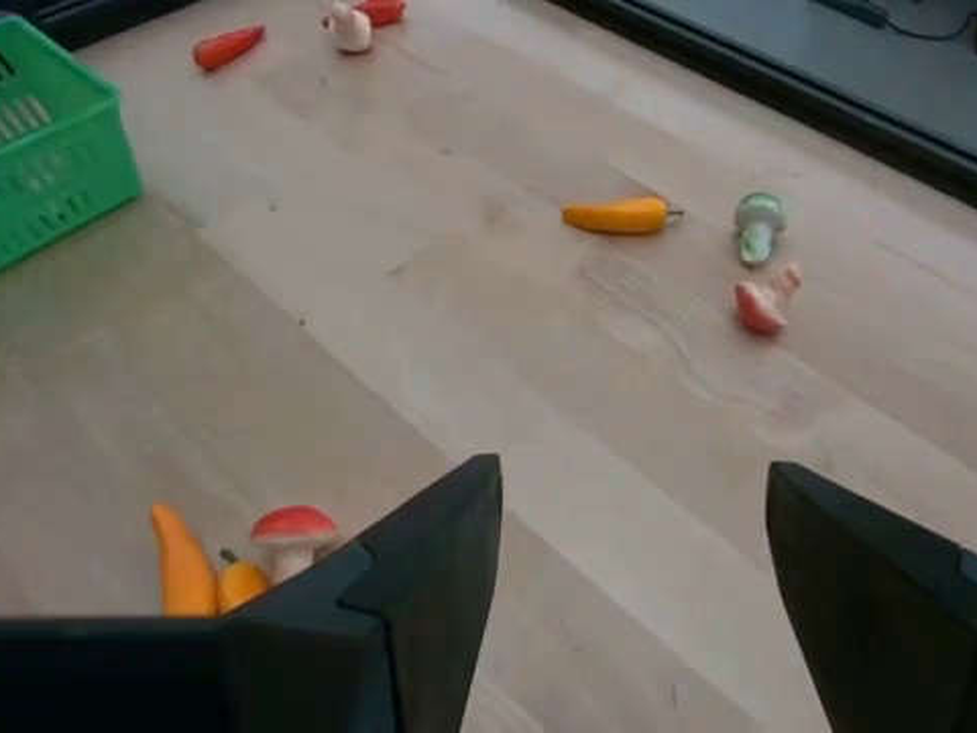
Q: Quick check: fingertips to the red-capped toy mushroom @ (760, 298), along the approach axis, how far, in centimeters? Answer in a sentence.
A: The forward distance from the fingertips along the gripper's axis to the red-capped toy mushroom @ (760, 298) is 19.8 cm.
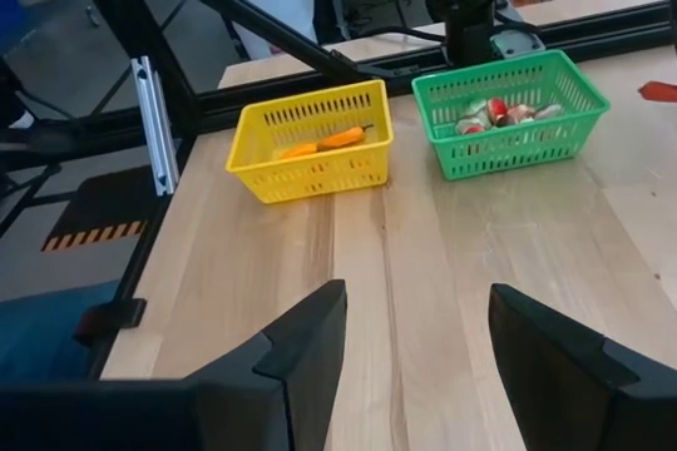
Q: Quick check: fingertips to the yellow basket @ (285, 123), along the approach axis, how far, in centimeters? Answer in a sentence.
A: The forward distance from the fingertips along the gripper's axis to the yellow basket @ (285, 123) is 36.0 cm.
